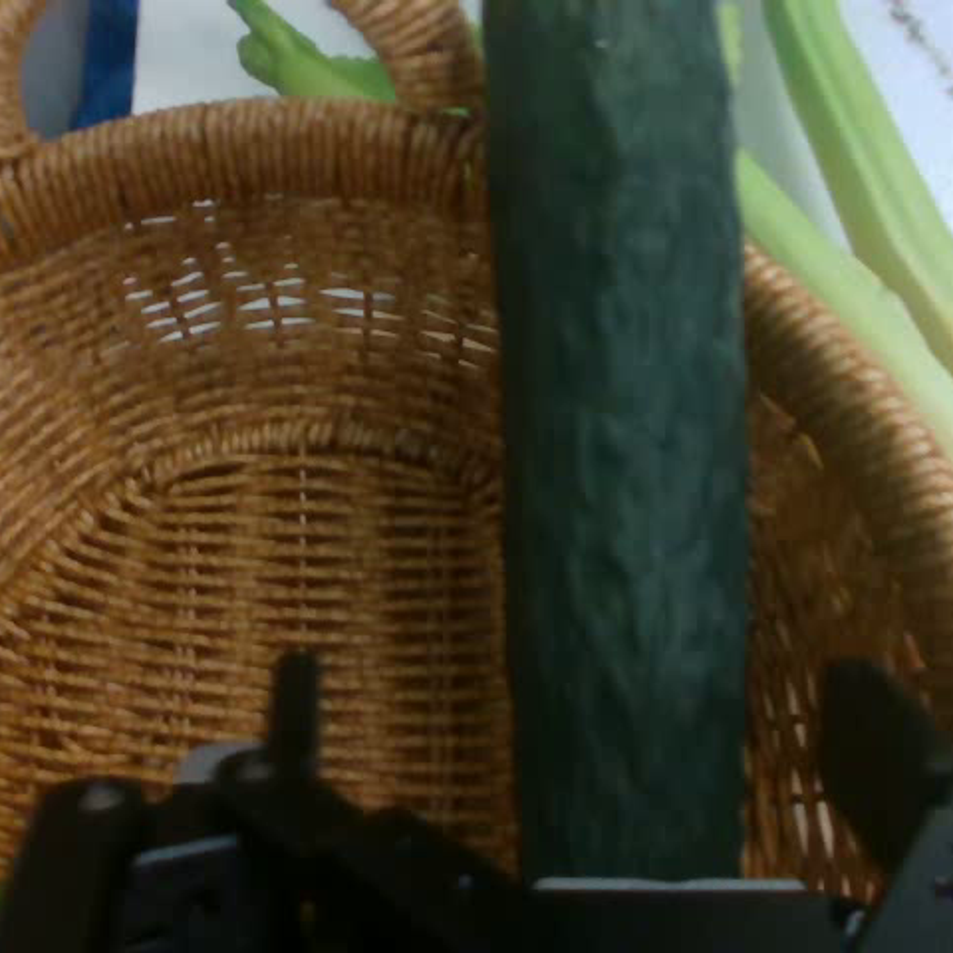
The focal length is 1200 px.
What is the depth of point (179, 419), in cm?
28.6
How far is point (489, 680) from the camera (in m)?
0.260
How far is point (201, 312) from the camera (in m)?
0.275
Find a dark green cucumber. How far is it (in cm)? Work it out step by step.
Position in the image: (608, 90)
Opposite edges: (506, 442), (744, 433)
Size in the image = sqrt((744 - 506)**2 + (442 - 433)**2) = 238 px
Real size ~ 3.5 cm
Distance = focal length * real size / size in the image = 1200 * 3.5 / 238 = 17.6 cm
